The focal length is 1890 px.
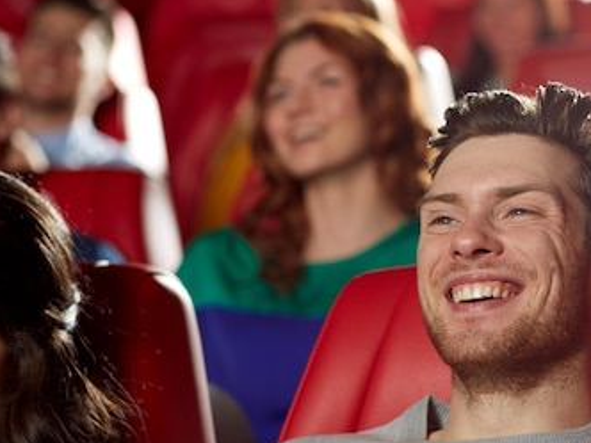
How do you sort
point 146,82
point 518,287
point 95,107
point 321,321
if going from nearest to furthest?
point 518,287 → point 321,321 → point 95,107 → point 146,82

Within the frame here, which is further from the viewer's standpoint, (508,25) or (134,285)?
(508,25)

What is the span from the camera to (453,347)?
1605mm

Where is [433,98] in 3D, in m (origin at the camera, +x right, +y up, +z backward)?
(0.27, 0.24, -3.67)

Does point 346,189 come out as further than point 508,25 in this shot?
No

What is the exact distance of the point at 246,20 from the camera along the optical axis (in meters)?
4.65

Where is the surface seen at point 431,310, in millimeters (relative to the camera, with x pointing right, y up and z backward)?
(117, -77, -1629)

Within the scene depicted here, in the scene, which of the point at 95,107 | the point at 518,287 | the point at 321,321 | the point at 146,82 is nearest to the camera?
the point at 518,287

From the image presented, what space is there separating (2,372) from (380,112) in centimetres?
117

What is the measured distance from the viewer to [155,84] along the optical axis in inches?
198

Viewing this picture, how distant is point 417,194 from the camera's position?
8.99 feet

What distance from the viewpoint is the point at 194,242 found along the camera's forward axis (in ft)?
8.93

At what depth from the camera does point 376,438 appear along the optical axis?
167 centimetres

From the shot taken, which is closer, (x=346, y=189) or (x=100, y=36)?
(x=346, y=189)

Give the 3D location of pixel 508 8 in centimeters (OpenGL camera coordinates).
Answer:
(49, 49, -433)

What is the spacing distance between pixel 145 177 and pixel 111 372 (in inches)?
36.5

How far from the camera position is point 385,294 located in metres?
1.78

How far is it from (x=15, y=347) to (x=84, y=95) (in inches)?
99.4

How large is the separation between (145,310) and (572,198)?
44 centimetres

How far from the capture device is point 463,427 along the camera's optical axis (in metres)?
1.62

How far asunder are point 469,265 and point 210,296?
1.06 meters

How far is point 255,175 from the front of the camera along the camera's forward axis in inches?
127

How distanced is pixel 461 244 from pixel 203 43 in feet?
9.87
